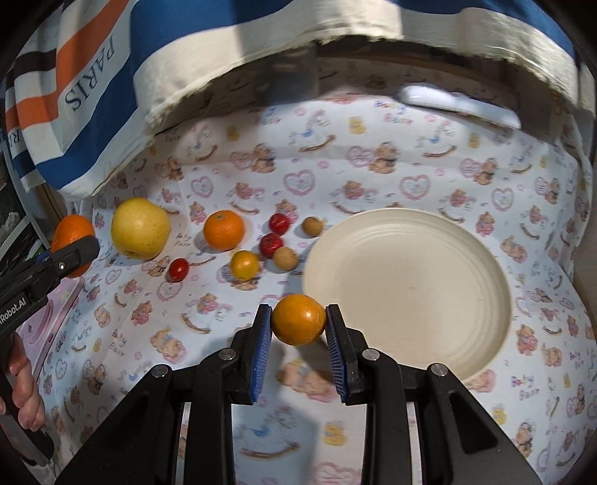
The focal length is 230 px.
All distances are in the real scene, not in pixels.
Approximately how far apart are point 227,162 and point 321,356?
0.23 metres

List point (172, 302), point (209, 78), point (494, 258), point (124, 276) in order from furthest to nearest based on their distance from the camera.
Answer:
point (124, 276), point (172, 302), point (494, 258), point (209, 78)

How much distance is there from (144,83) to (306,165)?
184mm

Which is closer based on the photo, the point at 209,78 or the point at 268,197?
the point at 209,78

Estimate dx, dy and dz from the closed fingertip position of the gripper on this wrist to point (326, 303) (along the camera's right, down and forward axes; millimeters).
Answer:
(21, 5, 52)

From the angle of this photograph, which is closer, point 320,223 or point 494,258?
point 494,258

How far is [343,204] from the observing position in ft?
0.85

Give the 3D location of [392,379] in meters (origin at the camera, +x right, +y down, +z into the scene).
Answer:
(0.030, 0.041, 0.061)

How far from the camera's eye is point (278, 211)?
28.2 centimetres

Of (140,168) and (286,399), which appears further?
(140,168)

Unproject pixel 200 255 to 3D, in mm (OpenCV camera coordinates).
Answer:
(-122, 4, 266)

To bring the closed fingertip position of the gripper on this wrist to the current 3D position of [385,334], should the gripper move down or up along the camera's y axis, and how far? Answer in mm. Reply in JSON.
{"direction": "down", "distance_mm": 28}

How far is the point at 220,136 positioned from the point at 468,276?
0.31 metres

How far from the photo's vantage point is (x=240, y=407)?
13.5cm

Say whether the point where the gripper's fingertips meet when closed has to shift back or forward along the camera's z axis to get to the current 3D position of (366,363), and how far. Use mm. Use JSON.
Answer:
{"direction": "back", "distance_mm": 58}

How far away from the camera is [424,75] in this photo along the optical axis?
22.2cm

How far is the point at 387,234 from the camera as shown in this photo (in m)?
0.23

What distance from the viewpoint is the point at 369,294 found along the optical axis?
7.47 inches

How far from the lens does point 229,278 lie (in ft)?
0.76

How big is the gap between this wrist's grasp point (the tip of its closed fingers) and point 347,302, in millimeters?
71

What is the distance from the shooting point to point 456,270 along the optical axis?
0.19m

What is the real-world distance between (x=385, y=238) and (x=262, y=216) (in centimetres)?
15.3

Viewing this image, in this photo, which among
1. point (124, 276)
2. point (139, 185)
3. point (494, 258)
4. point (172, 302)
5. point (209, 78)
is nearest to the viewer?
point (209, 78)

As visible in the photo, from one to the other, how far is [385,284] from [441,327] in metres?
0.07

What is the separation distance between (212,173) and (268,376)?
0.24 m

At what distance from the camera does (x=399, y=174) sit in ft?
0.73

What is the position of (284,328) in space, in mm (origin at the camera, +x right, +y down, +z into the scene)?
(-7, 36, 104)
